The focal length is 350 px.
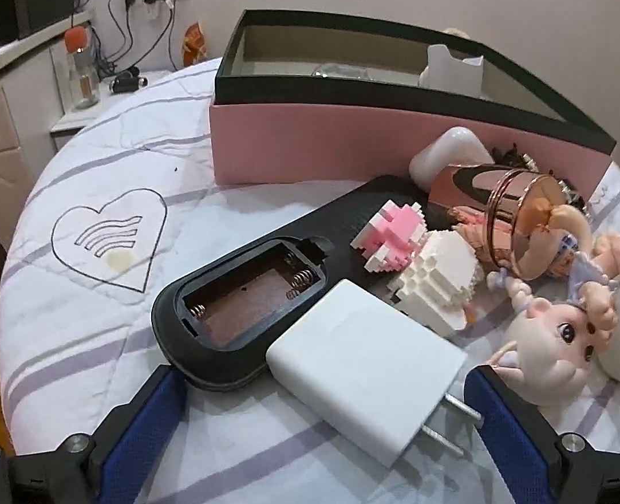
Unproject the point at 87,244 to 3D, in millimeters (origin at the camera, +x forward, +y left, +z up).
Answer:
(140, 103, 4)

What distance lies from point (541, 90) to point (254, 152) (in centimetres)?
28.0

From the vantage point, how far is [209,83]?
27.9 centimetres

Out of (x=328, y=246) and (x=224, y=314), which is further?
(x=328, y=246)

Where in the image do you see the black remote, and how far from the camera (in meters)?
(239, 309), 0.115 meters

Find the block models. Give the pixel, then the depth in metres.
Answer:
(421, 258), 0.124 metres

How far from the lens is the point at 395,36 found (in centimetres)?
33.0

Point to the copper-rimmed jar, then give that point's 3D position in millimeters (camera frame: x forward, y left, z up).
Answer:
(519, 212), at (115, -78, 16)

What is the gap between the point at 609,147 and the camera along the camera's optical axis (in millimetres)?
185

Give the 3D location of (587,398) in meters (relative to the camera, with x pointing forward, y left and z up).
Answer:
(0.107, -0.119, -0.061)

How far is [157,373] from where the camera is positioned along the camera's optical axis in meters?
0.096

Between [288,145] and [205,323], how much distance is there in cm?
10.1

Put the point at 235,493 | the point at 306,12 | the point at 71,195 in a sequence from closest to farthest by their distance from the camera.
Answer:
the point at 235,493, the point at 71,195, the point at 306,12

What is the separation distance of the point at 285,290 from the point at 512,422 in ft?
0.276

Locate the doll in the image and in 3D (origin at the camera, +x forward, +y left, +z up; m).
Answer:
[559, 333], at (0.094, -0.083, -0.026)

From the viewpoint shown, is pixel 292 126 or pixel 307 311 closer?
pixel 307 311

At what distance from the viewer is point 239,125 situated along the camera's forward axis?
0.160 metres

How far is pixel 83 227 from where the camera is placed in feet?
0.483

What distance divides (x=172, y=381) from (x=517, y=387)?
0.370 feet

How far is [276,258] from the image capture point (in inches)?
5.16

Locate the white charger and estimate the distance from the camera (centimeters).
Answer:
(364, 373), 9.4 centimeters

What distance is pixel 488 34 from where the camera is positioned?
0.994m
